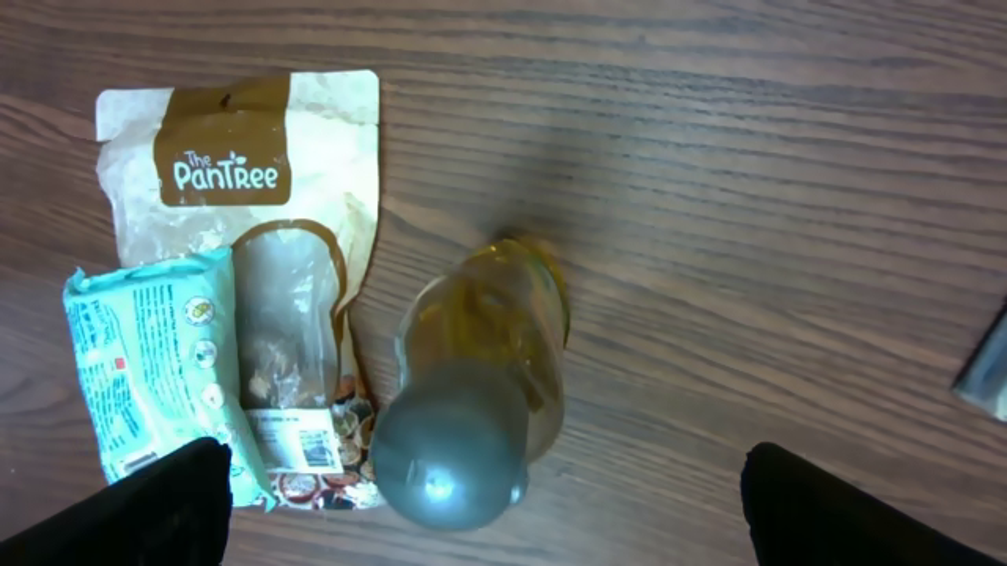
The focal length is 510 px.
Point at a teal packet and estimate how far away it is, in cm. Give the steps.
Location: (151, 312)
Endpoints: (87, 404), (238, 377)
Apparent size = sqrt((238 - 87)**2 + (404 - 377)**2) = 153 px
True size ~ 6.6 cm
Distance = focal length * true size / apparent size = 510 * 6.6 / 153 = 22.0 cm
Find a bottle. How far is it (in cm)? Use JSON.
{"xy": [469, 423], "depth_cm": 9.9}
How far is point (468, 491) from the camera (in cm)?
9.4
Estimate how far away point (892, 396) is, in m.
0.241
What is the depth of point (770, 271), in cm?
23.9
